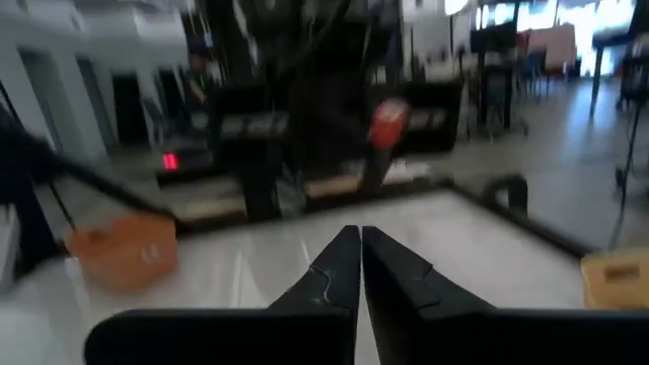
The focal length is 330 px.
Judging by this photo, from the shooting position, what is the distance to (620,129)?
150.79 inches

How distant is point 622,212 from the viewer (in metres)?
2.079

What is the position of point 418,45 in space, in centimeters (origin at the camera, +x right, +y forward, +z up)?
(128.6, 465.2, 196.7)

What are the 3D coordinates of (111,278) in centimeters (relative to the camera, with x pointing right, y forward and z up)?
(-28.5, 43.0, -12.5)

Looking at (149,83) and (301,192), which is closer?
(301,192)

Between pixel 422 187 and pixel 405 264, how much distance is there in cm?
59.6

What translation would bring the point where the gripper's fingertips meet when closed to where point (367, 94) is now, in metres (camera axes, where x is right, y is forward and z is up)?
(0.018, 0.126, 0.082)

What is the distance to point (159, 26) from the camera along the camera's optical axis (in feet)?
16.012

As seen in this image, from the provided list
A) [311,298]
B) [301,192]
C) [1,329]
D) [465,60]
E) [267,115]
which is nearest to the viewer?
[311,298]

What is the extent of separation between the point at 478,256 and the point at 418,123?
253 millimetres

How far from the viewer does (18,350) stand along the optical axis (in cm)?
35.5

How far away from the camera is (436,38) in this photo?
4.514m

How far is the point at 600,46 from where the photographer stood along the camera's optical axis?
13.494 feet

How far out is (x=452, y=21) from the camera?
4.394 metres

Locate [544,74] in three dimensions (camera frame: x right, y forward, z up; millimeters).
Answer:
(3155, 4756, 1593)

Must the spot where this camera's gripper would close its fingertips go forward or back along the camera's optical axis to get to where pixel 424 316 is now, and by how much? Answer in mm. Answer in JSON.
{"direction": "back", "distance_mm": 55}

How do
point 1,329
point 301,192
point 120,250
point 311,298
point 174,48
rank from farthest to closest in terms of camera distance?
point 174,48, point 301,192, point 120,250, point 1,329, point 311,298

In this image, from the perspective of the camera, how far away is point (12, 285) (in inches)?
18.63

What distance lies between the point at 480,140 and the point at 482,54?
105.9cm

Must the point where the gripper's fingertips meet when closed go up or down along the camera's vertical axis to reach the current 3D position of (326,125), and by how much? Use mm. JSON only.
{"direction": "up", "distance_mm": 55}

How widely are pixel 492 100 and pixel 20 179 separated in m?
4.747

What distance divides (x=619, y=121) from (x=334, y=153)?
530.4 cm

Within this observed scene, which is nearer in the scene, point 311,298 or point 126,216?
point 311,298

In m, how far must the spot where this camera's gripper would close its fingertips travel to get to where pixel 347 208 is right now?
0.512

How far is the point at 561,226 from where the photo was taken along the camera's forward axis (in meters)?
2.022

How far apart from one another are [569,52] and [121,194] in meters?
5.890

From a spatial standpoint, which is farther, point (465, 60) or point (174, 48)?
point (174, 48)
